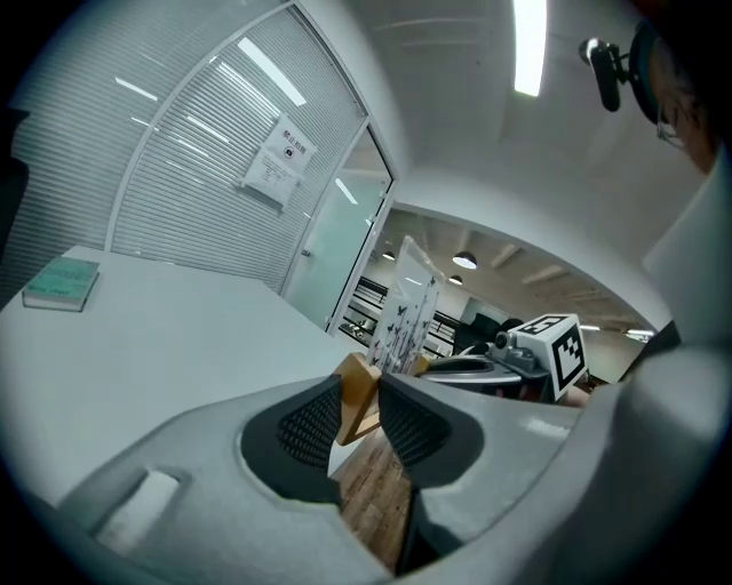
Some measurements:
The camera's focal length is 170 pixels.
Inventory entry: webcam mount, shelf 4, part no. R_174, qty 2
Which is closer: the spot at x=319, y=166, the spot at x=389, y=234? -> Looks like the spot at x=319, y=166.
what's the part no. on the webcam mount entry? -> The part number is R_174.
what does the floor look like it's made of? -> It looks like brown wood planks or a wood-look laminate.
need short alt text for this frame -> Wrist-camera view of a gripper in an office
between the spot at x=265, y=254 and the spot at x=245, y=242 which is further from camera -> The spot at x=265, y=254 is the more distant one.
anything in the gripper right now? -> Yes, a light brown, wood-coloured piece is pinched between the black fingertips.
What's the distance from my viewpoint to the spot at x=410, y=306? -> I'd estimate 5.0 inches.
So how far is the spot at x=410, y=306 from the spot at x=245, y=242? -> Roughly 43.5 inches in a straight line.
